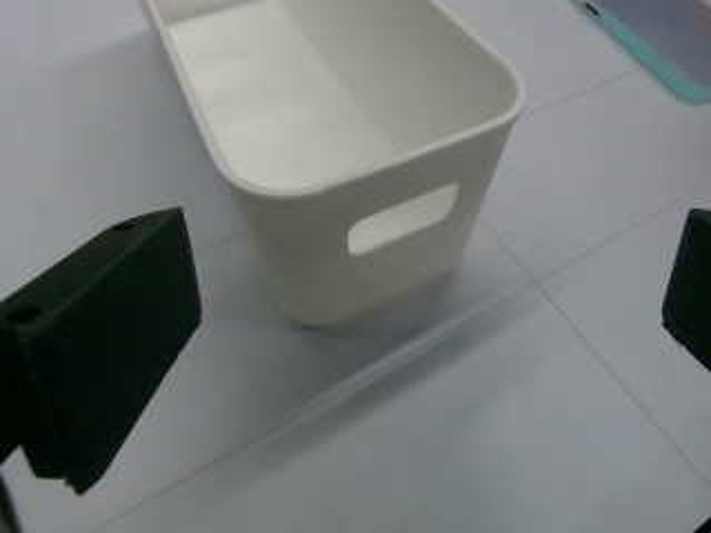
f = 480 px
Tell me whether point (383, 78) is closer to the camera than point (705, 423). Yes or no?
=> No
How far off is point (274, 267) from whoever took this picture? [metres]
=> 0.164
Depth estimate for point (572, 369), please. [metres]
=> 0.192
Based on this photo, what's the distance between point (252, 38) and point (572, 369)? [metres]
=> 0.277
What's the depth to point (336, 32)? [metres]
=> 0.276
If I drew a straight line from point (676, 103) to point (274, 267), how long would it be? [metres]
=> 0.272
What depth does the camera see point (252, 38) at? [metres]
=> 0.319
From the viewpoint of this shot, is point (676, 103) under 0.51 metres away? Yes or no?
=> Yes
